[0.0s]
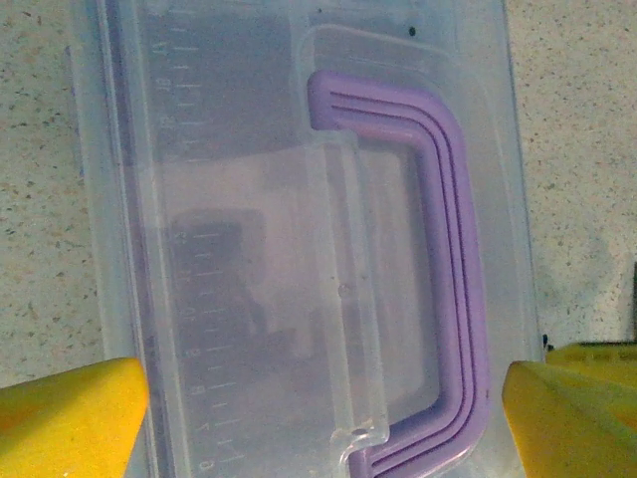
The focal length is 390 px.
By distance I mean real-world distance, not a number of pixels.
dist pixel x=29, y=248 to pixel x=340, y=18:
22.1 centimetres.
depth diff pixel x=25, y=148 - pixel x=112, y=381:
12.0 centimetres.
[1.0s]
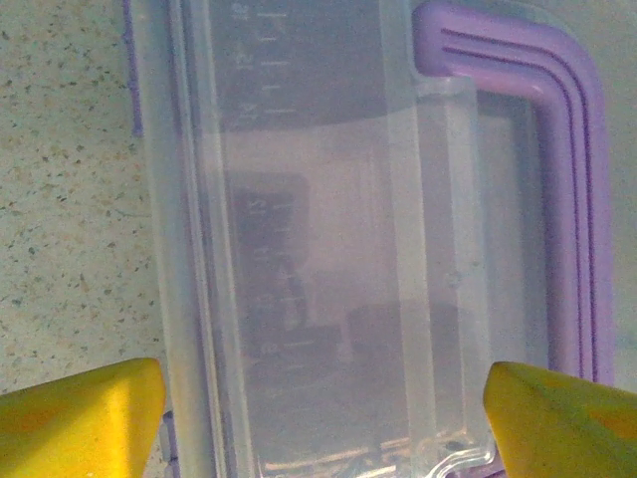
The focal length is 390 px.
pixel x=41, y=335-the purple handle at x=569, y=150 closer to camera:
Pixel x=41, y=335.
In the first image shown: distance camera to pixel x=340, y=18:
24.0 centimetres.
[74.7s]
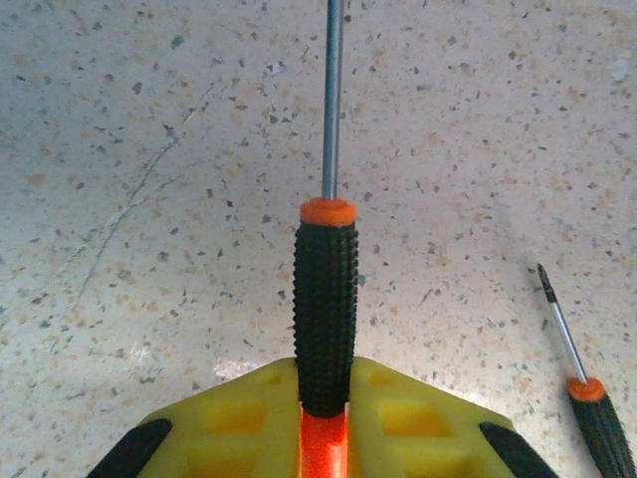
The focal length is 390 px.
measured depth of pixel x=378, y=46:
12.5 centimetres.
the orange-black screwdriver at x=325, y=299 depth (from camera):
7.4 centimetres.
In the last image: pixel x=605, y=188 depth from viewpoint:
13.9 centimetres.
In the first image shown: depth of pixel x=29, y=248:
20.0 centimetres.
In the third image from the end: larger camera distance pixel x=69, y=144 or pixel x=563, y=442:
Pixel x=69, y=144.
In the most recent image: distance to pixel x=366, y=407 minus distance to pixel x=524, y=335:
-7.7 centimetres.
